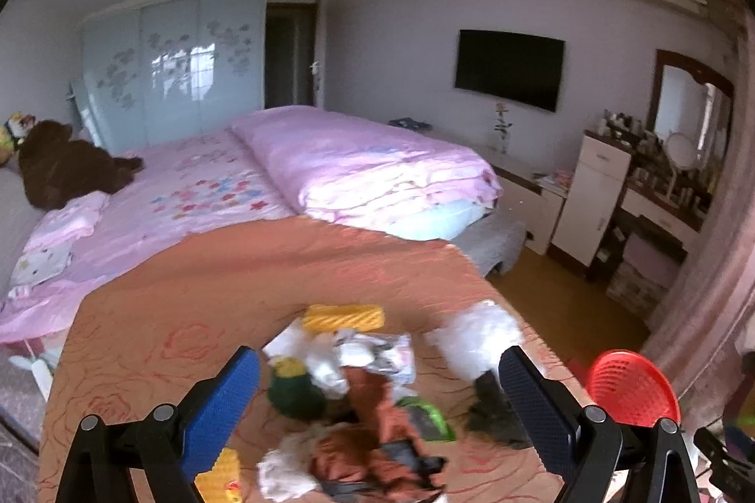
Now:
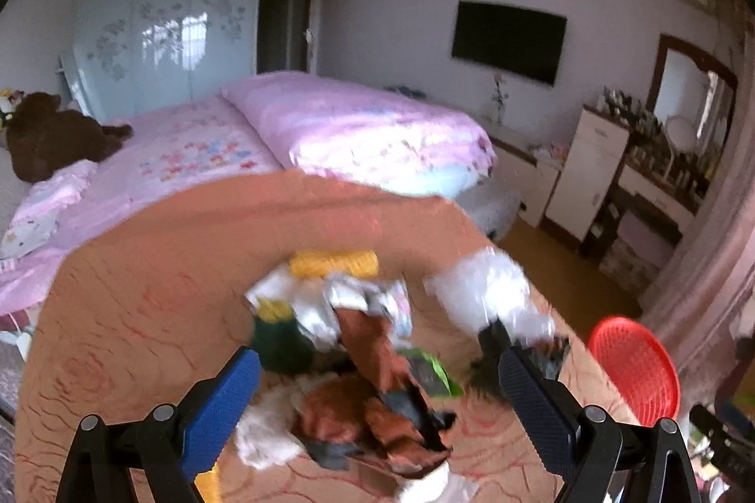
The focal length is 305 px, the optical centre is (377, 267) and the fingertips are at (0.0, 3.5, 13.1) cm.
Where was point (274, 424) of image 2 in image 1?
[292, 465]
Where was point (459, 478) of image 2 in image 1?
out of view
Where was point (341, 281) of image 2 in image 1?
[349, 338]
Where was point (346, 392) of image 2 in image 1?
[354, 439]
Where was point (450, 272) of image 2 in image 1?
[450, 324]
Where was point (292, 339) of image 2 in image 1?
[306, 390]
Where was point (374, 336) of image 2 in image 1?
[375, 395]
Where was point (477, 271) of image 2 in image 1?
[475, 324]
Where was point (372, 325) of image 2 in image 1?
[376, 381]
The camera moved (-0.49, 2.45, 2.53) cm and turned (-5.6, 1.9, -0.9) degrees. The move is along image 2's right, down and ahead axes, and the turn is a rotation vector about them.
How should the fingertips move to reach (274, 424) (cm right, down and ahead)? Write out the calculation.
Match in image 1: (292, 465)
Lens distortion: too large to triangulate
Estimated depth ≈ 17.7 cm
Right of the camera ≈ -6.9 cm
Down from the camera ≈ 10.5 cm
Offset = (right, down, depth) - fingertips = (-6.9, 10.5, 17.7) - (0.0, 3.5, 13.1) = (-6.9, 7.0, 4.6) cm
Would closing now pinch that exact spot? no
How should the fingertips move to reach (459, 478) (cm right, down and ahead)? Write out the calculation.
Match in image 1: out of view, so can't triangulate
Estimated depth ≈ 15.7 cm
Right of the camera ≈ 5.3 cm
Down from the camera ≈ 13.6 cm
Offset = (right, down, depth) - fingertips = (5.3, 13.6, 15.7) - (0.0, 3.5, 13.1) = (5.3, 10.1, 2.6) cm
Would closing now pinch that exact spot? no
